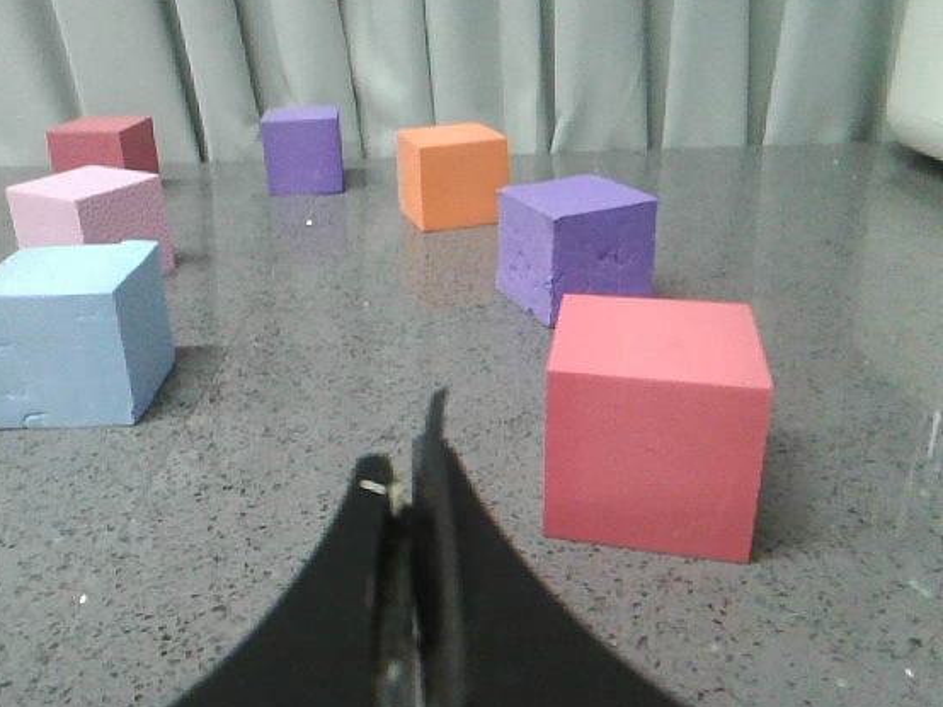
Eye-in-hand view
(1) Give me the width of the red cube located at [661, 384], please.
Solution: I'd say 0.060 meters.
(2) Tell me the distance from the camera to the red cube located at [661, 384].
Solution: Somewhere near 0.237 meters.
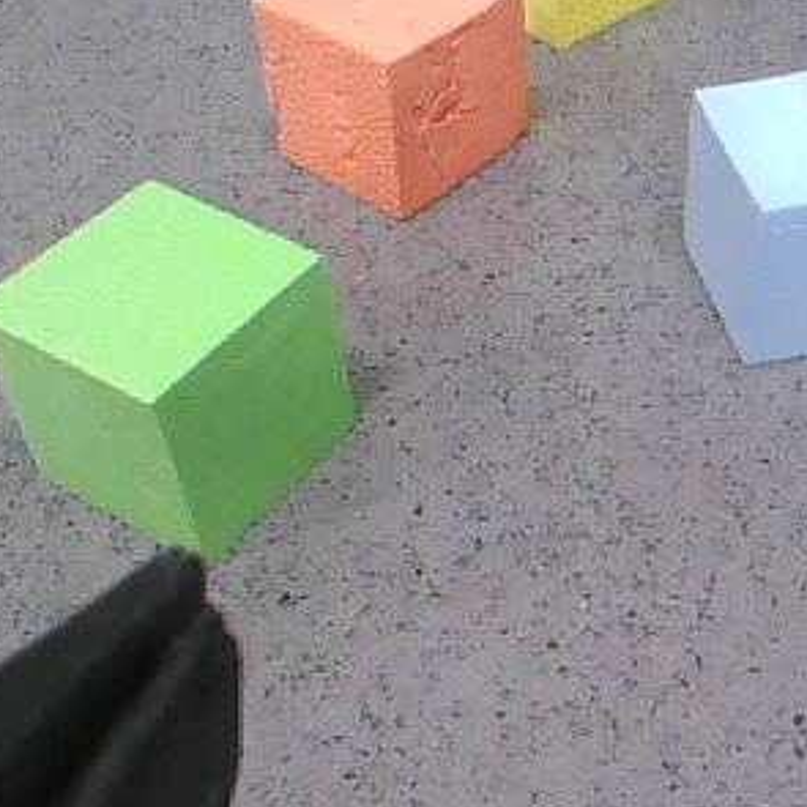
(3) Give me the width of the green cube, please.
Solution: I'd say 0.090 meters.
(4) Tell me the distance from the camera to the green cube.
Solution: Somewhere near 0.309 meters.
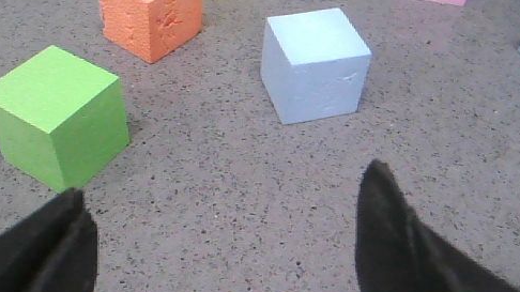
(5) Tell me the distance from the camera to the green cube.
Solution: Somewhere near 0.306 meters.
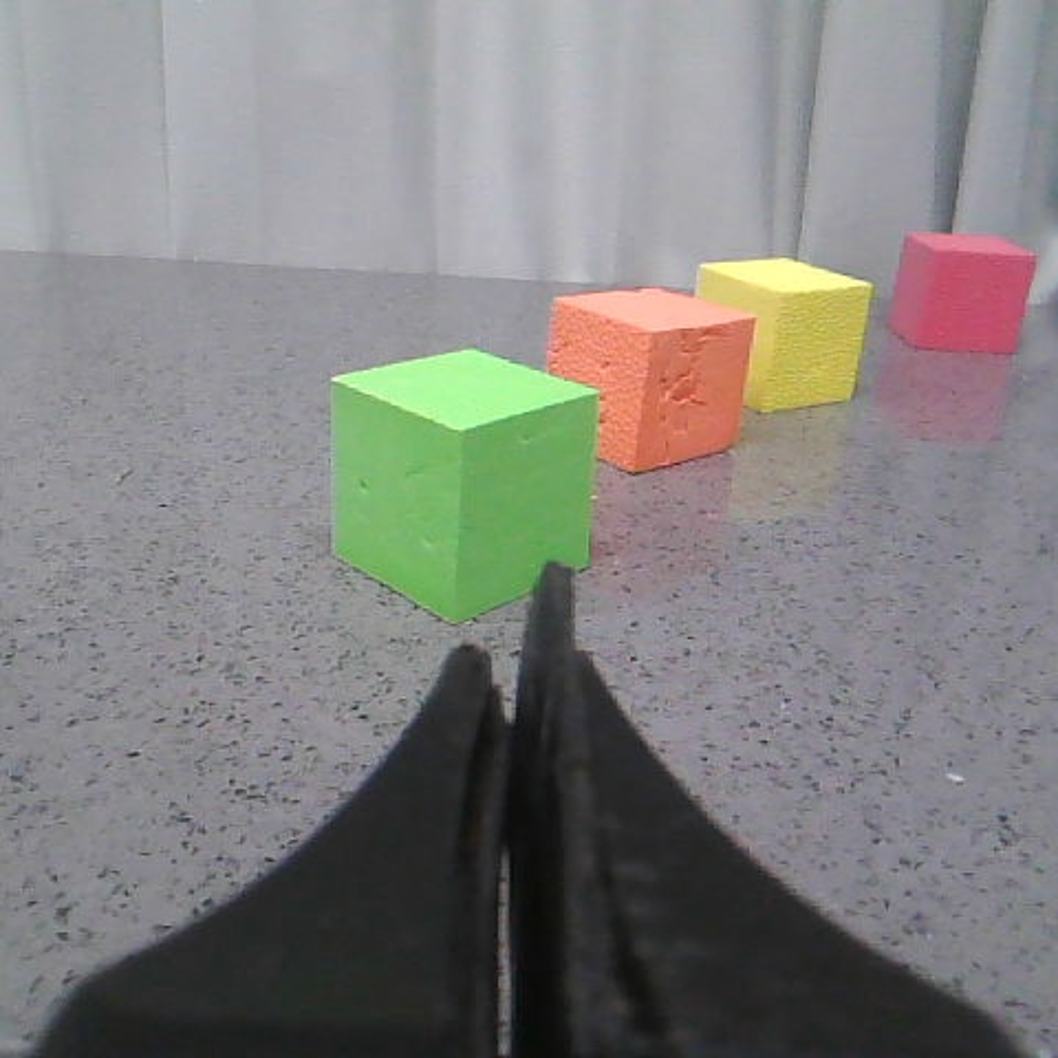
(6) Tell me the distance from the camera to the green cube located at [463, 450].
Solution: Somewhere near 0.297 meters.
